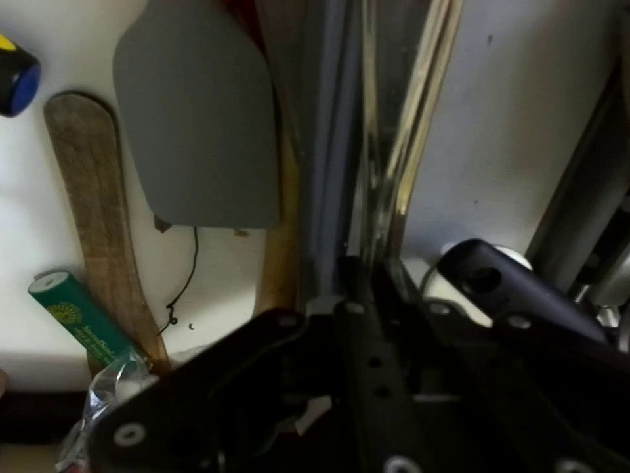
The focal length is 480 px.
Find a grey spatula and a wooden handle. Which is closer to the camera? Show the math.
Grey spatula: at (197, 118), depth ≈ 17.1 cm
Wooden handle: at (92, 177), depth ≈ 20.4 cm
Depths: 17.1 < 20.4
Answer: grey spatula
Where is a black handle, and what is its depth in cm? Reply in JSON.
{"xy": [502, 290], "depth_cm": 19.2}
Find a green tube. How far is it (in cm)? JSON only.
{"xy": [82, 322], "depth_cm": 24.7}
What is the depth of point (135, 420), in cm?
8.7
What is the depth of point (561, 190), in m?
0.195
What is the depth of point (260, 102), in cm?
16.6
